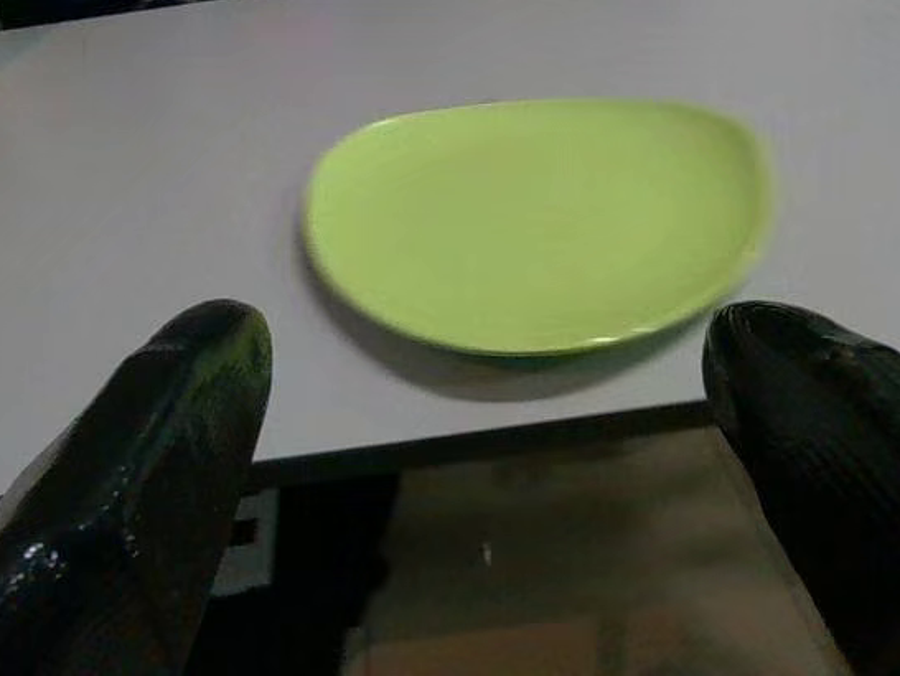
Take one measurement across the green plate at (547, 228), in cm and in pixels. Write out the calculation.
True size ~ 19.3 cm
Edge pixels: (302, 228), (768, 228)
Size in pixels = 768 - 302 = 466 px
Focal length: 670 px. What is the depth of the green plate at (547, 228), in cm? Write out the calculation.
Distance from the camera = focal length * true size / size in pixels = 670 * 19.3 / 466 = 27.7 cm
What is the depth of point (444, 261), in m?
0.280
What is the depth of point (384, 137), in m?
0.369
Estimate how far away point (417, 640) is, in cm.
84.7
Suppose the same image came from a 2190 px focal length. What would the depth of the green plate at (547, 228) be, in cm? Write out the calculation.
Distance from the camera = focal length * true size / size in pixels = 2190 * 19.3 / 466 = 90.7 cm
